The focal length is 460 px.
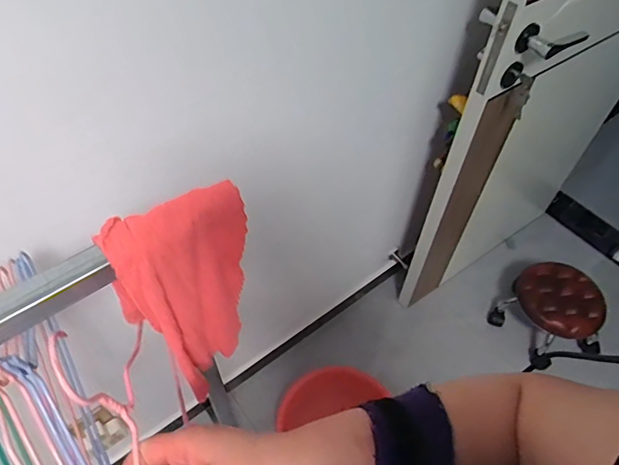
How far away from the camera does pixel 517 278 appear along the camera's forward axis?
1.495m

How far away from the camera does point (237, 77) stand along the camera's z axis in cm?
140.4

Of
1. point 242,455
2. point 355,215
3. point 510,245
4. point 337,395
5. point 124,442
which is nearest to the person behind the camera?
point 242,455

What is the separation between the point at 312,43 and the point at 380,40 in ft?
0.685

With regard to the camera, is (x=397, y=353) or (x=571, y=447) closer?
(x=571, y=447)

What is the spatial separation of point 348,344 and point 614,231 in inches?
41.50

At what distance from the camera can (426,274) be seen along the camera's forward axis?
4.982ft

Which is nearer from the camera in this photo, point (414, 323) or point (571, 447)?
point (571, 447)

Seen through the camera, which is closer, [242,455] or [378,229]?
[242,455]

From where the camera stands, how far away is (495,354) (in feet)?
5.121

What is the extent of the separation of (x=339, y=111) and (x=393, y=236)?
45.8 cm

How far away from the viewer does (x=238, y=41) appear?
4.415 ft

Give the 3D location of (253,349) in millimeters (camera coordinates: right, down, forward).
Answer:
(-176, 367, 1461)

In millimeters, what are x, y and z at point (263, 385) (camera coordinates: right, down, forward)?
(-144, 480, 1459)

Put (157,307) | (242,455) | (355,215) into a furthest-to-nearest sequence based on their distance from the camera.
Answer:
(355,215) → (157,307) → (242,455)

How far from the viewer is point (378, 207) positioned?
4.848ft

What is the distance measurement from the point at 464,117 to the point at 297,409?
90.3 cm

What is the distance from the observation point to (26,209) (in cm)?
144.0

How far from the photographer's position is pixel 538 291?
1.428m

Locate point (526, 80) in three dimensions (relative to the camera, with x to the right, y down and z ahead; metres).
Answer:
(0.414, -0.289, 0.883)

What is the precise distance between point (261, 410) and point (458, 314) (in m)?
0.721

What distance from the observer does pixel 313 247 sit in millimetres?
1538

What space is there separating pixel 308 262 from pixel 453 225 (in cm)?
47.4
